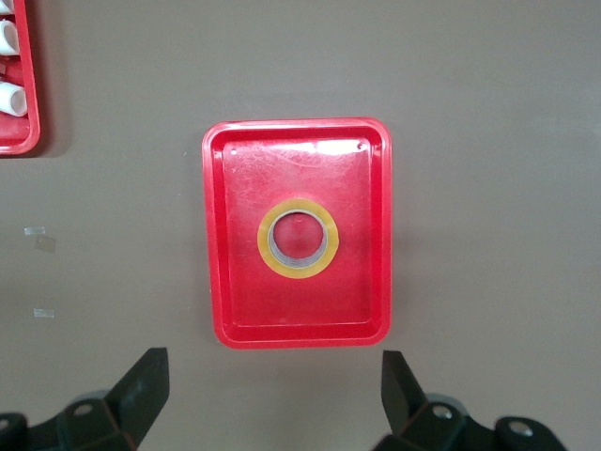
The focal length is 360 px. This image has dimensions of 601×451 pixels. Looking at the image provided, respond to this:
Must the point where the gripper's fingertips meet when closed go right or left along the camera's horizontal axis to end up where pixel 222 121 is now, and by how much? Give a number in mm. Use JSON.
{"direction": "left", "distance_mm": 102}

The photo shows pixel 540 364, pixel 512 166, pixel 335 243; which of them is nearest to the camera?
pixel 335 243

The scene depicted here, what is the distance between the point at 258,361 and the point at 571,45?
2.162 ft

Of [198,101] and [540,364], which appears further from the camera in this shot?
[540,364]

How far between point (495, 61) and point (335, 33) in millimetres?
233

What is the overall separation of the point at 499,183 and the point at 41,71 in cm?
69.0

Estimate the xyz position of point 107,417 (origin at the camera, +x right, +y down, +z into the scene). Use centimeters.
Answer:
(-5.8, 5.6, 10.7)

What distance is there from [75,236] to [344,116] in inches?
17.54

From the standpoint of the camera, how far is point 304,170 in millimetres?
536

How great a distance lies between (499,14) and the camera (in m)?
0.509

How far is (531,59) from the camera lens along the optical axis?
51.7 cm

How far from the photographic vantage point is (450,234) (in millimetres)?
551

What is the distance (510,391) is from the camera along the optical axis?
1.922 ft

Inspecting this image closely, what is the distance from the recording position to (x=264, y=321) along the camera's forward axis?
56.8cm

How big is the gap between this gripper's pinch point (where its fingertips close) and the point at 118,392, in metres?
0.068

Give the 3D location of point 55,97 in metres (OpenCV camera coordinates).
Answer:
(-0.360, -0.189, 0.525)

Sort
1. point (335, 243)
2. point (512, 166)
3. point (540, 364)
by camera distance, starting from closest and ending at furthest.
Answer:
1. point (335, 243)
2. point (512, 166)
3. point (540, 364)

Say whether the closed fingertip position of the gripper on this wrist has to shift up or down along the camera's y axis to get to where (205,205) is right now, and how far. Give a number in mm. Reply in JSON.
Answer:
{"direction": "up", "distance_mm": 91}

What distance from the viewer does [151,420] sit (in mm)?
132

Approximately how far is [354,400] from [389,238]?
0.276 meters

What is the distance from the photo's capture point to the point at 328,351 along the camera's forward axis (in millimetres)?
578

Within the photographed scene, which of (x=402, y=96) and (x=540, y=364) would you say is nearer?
(x=402, y=96)

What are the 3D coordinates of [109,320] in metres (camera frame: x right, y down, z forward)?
(-0.306, 0.148, 0.571)

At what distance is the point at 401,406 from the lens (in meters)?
0.120

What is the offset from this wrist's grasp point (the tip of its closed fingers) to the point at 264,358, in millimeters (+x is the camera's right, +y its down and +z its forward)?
(-51, 150, 415)

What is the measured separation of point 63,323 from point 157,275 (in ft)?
0.570
